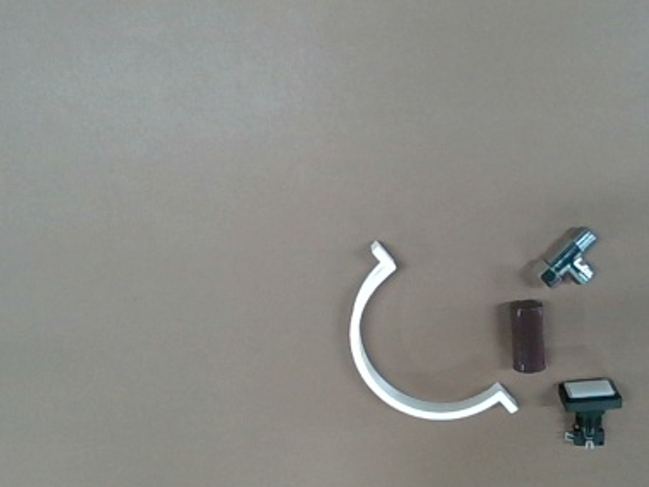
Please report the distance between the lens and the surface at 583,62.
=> 55.1 centimeters
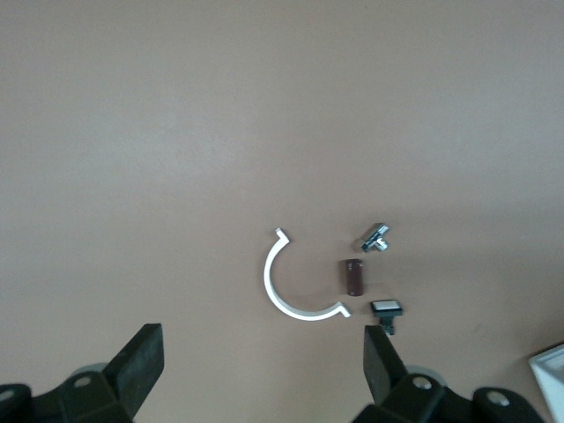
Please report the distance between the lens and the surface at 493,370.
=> 63.7 centimeters
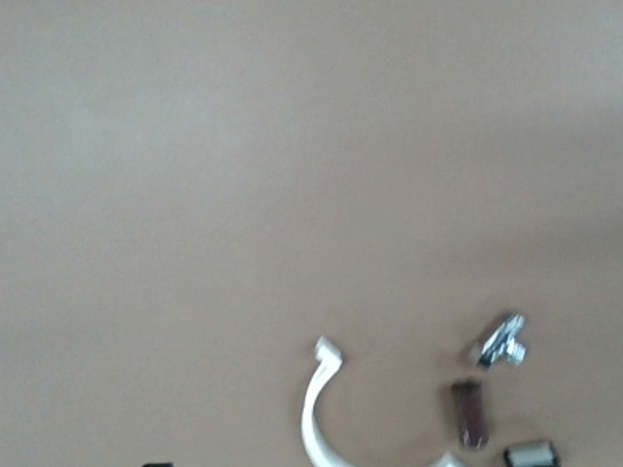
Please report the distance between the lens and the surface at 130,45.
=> 54.2 centimeters
